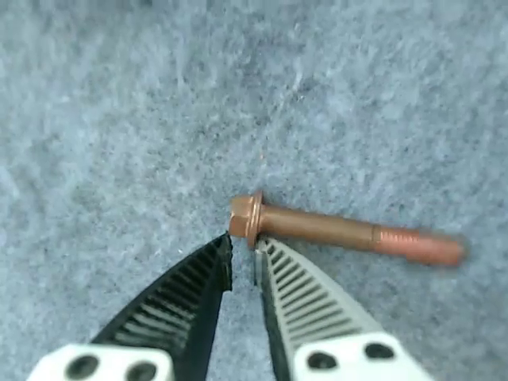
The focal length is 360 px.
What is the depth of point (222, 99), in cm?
11.9
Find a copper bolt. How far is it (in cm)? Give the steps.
Location: (341, 233)
Edges: (230, 217), (462, 239)
Apparent size = sqrt((462 - 230)^2 + (239 - 217)^2) = 233 px
Actual size: about 7.5 cm
Distance from the camera = focal length * actual size / apparent size = 360 * 7.5 / 233 = 11.6 cm
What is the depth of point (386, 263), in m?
0.122
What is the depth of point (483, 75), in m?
0.105
